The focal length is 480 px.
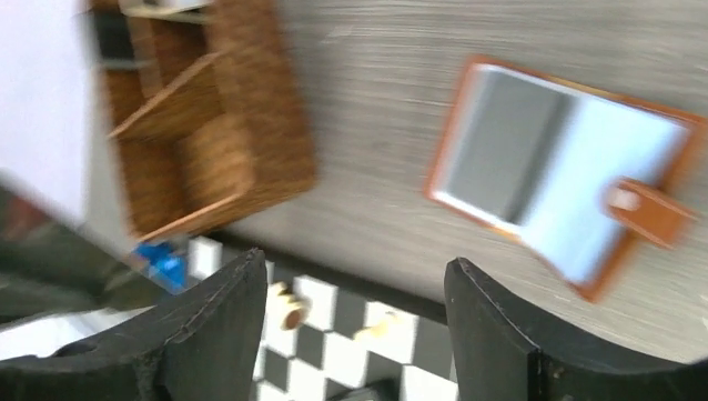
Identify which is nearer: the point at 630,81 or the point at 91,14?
the point at 630,81

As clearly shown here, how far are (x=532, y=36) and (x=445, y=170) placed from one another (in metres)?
0.10

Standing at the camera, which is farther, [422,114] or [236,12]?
[236,12]

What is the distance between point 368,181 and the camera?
38.2cm

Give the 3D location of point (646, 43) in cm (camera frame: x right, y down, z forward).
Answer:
(16.2, -8.6, 26.1)

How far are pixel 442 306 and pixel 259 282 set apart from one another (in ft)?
0.75

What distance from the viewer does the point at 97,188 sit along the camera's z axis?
66.5cm

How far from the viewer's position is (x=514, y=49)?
1.002 feet

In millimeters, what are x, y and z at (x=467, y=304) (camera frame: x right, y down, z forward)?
(28, 25, 115)

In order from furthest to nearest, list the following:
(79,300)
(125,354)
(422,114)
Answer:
(422,114) > (79,300) > (125,354)

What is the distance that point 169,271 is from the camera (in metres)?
0.51

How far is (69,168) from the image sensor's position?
73.5 cm

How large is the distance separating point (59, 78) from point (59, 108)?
4.3 cm

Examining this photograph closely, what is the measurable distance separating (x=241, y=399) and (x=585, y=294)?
19.4cm

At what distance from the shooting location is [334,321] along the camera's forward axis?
14.30 inches

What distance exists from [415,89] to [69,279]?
250 millimetres

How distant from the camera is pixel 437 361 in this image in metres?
0.31

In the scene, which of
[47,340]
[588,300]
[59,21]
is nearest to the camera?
[588,300]

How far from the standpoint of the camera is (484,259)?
0.33m

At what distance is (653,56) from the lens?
259 mm

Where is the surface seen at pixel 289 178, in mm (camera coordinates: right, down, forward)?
(-51, -17, 381)

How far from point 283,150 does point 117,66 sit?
0.22 m

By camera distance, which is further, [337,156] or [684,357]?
[337,156]
